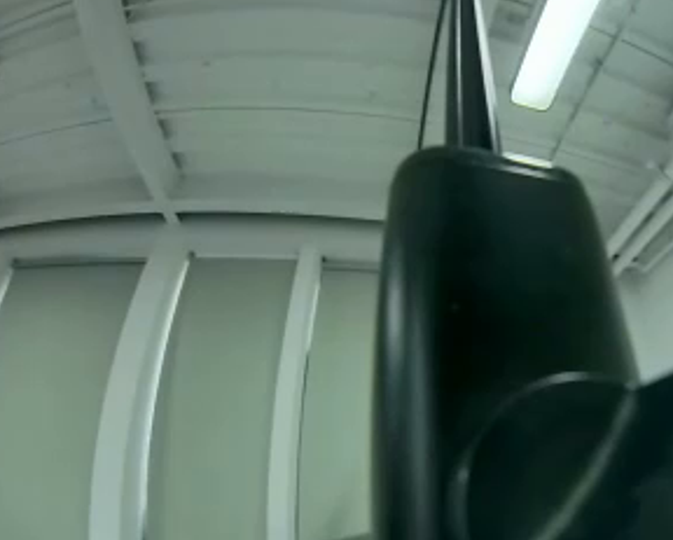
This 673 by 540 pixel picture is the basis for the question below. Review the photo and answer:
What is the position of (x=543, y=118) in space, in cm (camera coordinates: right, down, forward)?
(93.3, -81.0, 152.6)

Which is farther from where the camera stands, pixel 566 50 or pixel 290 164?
pixel 290 164

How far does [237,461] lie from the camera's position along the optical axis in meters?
1.65

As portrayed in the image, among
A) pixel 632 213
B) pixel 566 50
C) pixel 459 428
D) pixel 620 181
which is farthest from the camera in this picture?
pixel 620 181

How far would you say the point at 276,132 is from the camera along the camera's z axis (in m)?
1.97

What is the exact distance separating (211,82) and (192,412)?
1.57 meters

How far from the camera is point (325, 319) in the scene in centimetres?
204.6

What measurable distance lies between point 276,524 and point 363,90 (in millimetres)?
1959

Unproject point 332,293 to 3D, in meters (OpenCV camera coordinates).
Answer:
(-0.022, 0.134, 2.150)

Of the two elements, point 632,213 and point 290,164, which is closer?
point 632,213

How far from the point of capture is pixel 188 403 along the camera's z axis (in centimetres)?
185.8

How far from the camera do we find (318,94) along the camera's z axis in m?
1.75

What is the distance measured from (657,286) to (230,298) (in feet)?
8.64

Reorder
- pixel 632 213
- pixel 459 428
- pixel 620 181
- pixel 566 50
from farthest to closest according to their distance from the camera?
pixel 620 181, pixel 632 213, pixel 566 50, pixel 459 428

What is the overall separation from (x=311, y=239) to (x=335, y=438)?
1158 mm

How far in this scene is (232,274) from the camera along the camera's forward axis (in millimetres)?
2296

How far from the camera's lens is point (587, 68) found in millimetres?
1260

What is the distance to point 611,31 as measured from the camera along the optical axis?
1094mm

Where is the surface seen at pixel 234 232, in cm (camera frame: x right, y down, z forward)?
(-61.4, -22.9, 232.4)

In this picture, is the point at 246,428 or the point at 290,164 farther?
the point at 290,164

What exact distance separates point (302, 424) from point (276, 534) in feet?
1.73

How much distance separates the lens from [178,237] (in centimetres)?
237.0

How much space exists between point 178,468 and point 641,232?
2.78 metres
